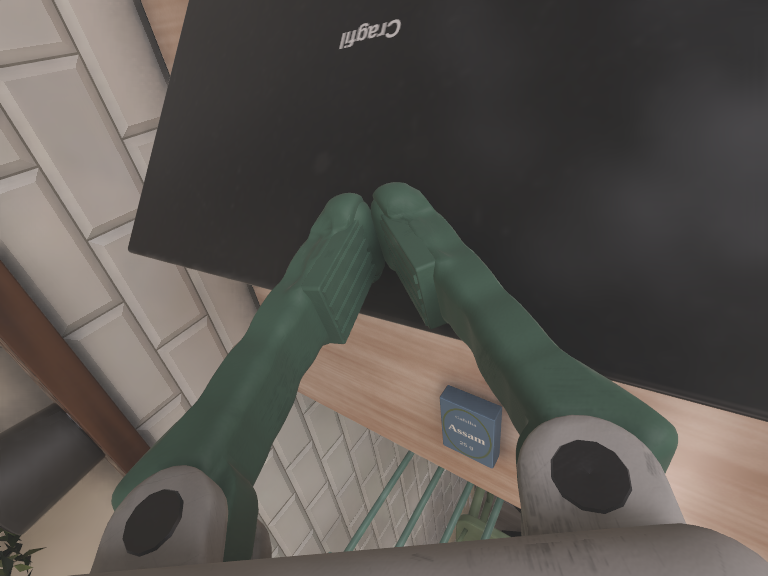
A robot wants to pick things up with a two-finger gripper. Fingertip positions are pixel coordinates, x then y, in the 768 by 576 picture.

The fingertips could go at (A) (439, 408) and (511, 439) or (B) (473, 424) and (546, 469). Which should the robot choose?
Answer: A

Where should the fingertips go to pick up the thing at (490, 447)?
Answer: [[436, 407], [513, 447]]

